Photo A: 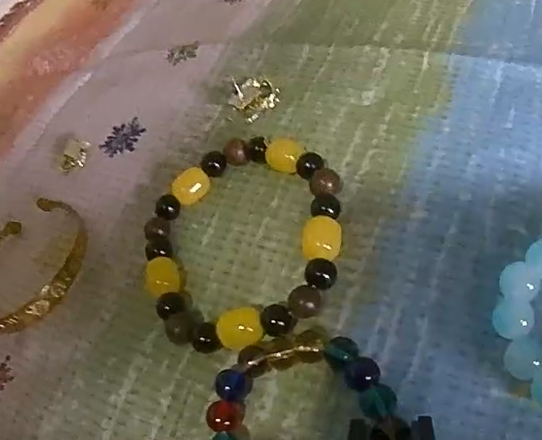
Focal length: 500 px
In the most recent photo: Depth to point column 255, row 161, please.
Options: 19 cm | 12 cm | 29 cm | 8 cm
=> 19 cm
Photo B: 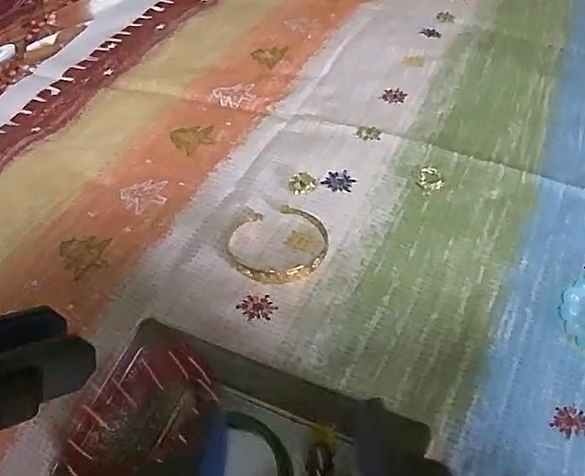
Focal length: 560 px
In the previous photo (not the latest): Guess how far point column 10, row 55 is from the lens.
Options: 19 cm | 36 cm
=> 36 cm
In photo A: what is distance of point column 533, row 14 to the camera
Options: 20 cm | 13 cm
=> 20 cm
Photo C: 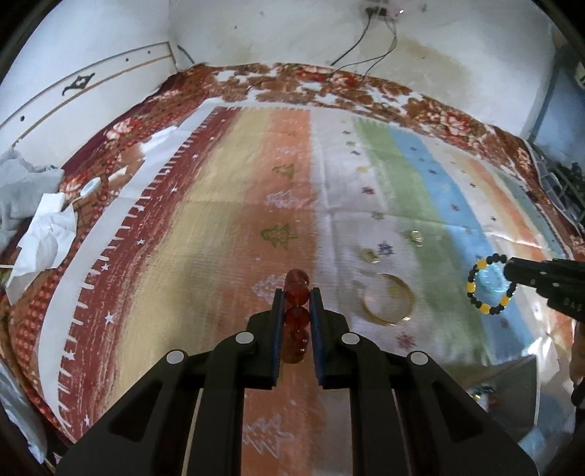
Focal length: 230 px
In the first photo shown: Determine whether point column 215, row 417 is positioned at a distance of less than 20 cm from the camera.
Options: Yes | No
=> Yes
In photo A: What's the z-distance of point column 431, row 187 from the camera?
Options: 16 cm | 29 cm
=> 16 cm
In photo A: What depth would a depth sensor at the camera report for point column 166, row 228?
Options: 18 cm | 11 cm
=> 18 cm
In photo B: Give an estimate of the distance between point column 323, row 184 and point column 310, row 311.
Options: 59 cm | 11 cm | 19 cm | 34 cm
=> 11 cm
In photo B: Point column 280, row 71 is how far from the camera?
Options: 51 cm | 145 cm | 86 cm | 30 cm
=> 51 cm
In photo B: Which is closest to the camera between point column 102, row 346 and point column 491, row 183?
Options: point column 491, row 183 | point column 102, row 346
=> point column 102, row 346
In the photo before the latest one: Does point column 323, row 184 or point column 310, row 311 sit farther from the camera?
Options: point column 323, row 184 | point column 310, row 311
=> point column 323, row 184
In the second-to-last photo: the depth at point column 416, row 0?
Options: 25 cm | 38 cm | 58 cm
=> 58 cm
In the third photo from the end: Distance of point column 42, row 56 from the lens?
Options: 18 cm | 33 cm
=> 33 cm
